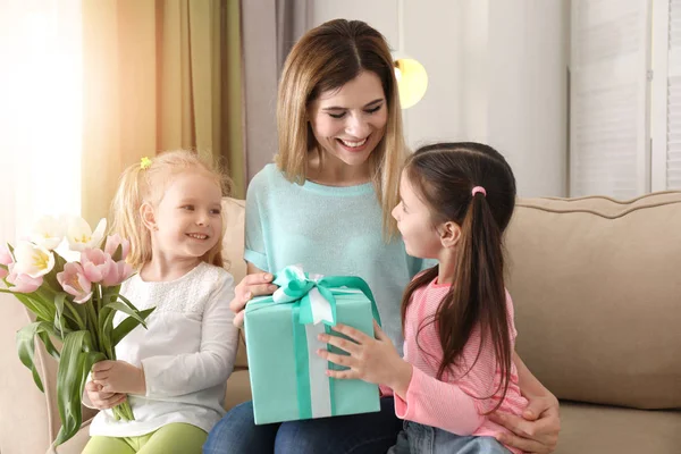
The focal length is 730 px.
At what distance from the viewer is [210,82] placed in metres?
2.90

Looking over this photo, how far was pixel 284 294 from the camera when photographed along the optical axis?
1.15 meters

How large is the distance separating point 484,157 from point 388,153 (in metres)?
0.29

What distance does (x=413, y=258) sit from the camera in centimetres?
159

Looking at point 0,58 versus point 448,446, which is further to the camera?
point 0,58

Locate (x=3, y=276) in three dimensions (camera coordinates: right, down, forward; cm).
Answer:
(-58, 9, 126)

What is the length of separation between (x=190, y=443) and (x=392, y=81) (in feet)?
2.70

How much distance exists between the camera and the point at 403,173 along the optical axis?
52.6 inches

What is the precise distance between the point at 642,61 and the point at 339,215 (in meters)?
2.03

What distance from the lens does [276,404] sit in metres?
1.14

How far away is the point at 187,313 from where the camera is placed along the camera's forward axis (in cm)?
153

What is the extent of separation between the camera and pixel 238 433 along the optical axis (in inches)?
50.0

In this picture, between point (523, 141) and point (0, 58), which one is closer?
point (0, 58)

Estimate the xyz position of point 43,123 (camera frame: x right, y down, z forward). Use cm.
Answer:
(-100, -35, 246)

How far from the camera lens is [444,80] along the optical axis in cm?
344

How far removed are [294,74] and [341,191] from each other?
0.27 metres

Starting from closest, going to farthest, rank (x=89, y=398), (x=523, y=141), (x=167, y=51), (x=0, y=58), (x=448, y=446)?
1. (x=448, y=446)
2. (x=89, y=398)
3. (x=0, y=58)
4. (x=167, y=51)
5. (x=523, y=141)

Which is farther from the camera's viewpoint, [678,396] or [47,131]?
[47,131]

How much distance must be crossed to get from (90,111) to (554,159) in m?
2.09

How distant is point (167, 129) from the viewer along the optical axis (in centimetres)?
280

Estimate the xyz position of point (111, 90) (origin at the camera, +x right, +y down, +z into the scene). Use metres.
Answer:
(-0.81, -0.49, 2.60)

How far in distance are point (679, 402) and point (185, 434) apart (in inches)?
40.8

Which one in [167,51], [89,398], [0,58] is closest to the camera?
[89,398]
